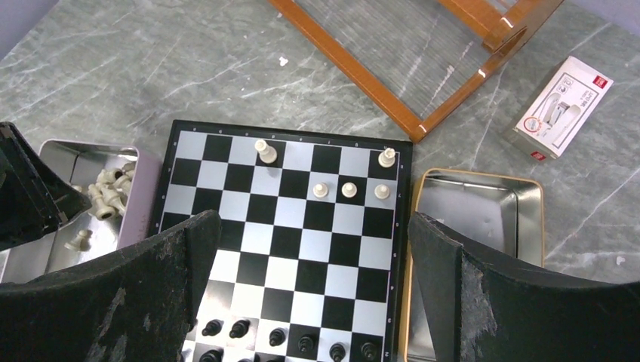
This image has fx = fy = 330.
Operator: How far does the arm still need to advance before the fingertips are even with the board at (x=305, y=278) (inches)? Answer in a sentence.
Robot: The remaining forward travel before the fingers are even with the board at (x=305, y=278) is 2.3 in.
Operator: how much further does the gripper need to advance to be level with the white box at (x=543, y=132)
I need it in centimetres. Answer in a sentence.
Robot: Ignoring sideways offset, the white box at (x=543, y=132) is ahead of the fingertips along the approach axis by 17.5 cm.
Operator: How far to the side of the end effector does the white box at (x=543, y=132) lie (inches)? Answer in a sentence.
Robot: Measured sideways from the fingers, the position of the white box at (x=543, y=132) is 9.1 in right.
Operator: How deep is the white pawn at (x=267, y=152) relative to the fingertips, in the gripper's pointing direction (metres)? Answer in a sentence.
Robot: The approach-axis offset between the TCP and the white pawn at (x=267, y=152) is 0.162 m.
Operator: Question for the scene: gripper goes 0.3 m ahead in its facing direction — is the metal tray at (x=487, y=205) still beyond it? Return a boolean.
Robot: false
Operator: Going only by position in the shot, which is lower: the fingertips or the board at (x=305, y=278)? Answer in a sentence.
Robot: In the shot, the board at (x=305, y=278) appears lower than the fingertips.
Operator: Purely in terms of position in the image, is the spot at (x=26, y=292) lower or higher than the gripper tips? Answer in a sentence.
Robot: The spot at (x=26, y=292) is lower in the image.
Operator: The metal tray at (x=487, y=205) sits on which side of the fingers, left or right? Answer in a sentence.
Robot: The metal tray at (x=487, y=205) lies to the gripper's right.
